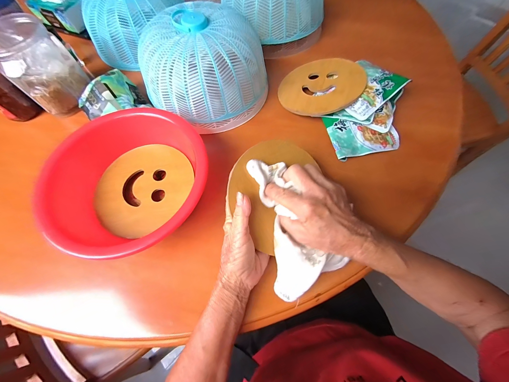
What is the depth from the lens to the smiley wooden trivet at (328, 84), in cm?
42.7
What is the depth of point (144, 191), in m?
0.351
